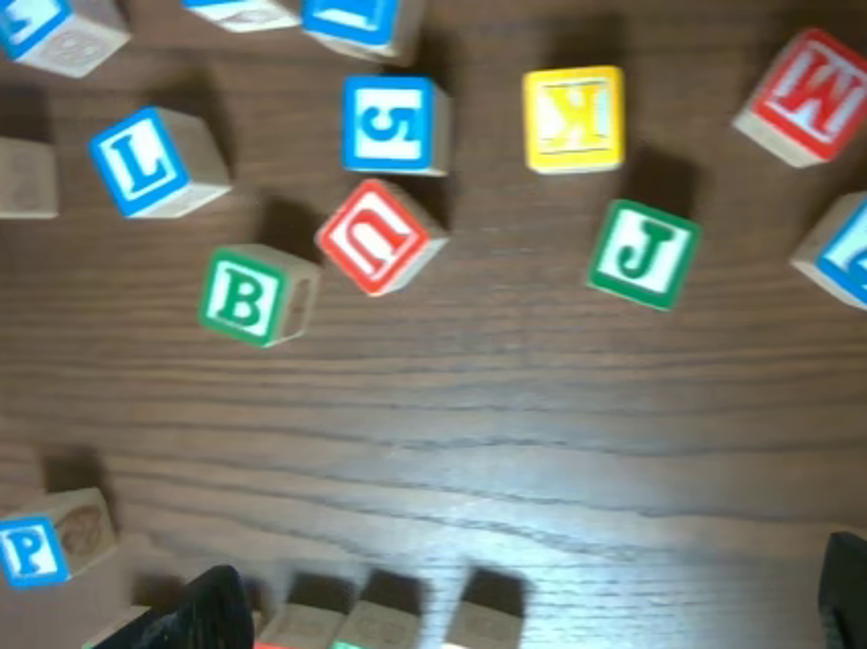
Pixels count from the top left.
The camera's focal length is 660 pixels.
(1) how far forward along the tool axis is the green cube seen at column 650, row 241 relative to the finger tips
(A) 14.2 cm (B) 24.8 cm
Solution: A
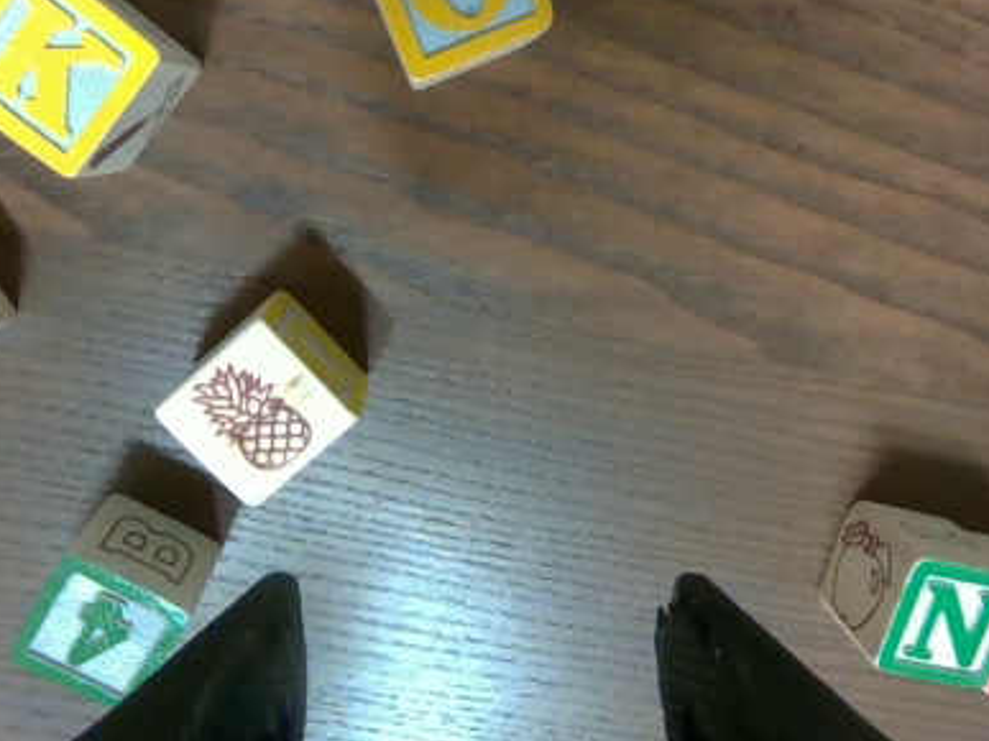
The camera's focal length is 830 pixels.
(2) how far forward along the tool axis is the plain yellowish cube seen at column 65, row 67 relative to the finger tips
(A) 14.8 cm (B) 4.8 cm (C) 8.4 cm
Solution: C
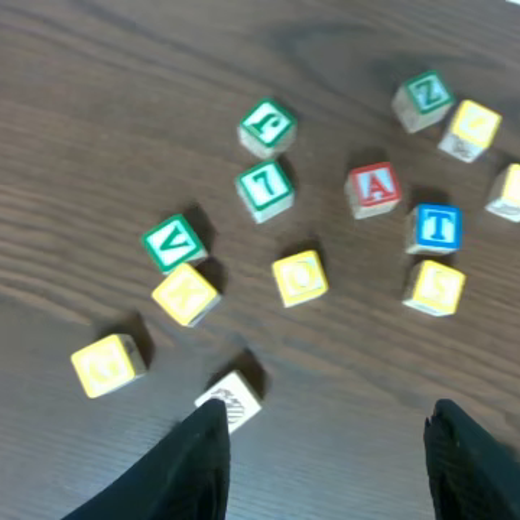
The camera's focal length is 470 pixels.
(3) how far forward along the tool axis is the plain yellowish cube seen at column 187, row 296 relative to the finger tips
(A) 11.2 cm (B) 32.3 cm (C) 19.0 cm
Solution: C
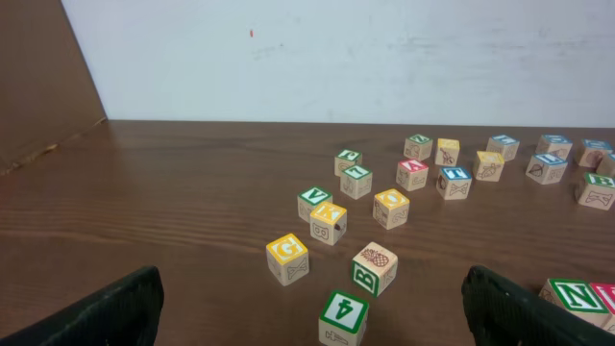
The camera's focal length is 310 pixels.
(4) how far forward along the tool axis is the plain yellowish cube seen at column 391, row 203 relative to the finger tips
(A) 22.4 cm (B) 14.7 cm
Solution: A
